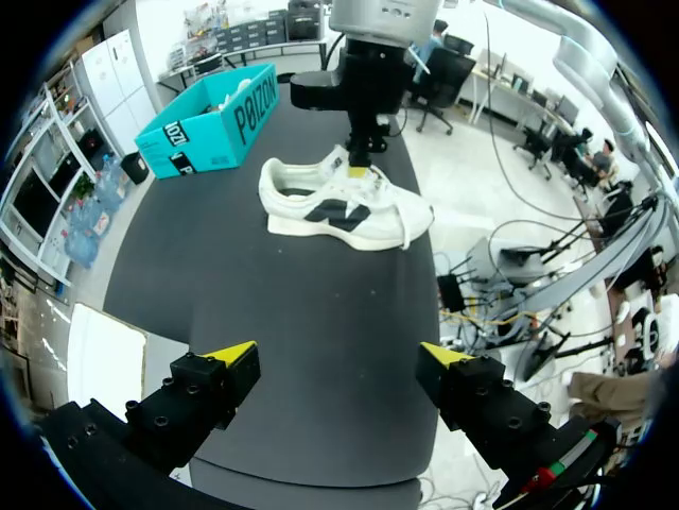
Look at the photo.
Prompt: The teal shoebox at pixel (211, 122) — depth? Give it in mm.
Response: That's 330 mm.

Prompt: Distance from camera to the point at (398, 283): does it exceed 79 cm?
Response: No.

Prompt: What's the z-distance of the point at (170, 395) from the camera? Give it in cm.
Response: Roughly 4.8 cm from the viewpoint.

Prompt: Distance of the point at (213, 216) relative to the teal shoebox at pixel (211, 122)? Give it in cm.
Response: They're about 19.6 cm apart.

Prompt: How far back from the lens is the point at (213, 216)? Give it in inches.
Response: About 15.4 in.

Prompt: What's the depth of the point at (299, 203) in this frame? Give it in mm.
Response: 315 mm, roughly.

